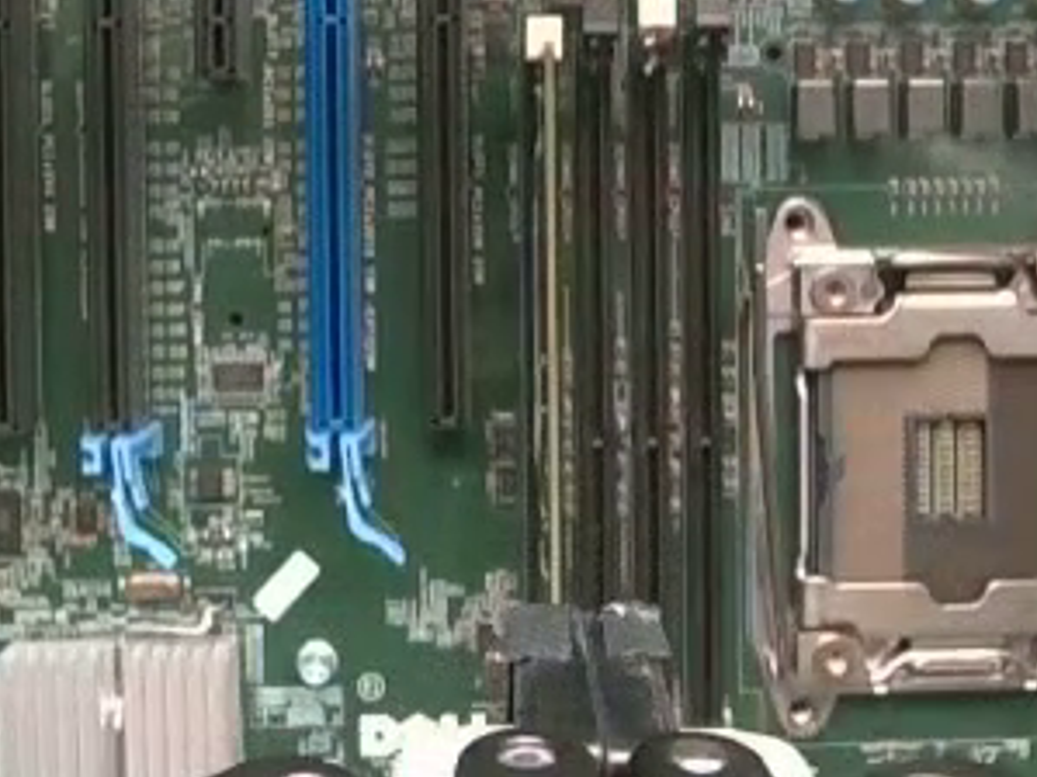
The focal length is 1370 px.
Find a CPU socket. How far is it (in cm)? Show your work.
Position in the image: (948, 397)
Edges: (942, 251), (953, 691)
Apparent span = √((953 − 942)² + (691 − 251)²) = 440 px
True span ≈ 8.4 cm
Depth = focal length × true span ÷ apparent span = 1370 × 8.4 ÷ 440 = 26.2 cm
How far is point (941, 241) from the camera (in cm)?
26.1
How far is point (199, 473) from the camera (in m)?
0.257
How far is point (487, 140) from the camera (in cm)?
25.9
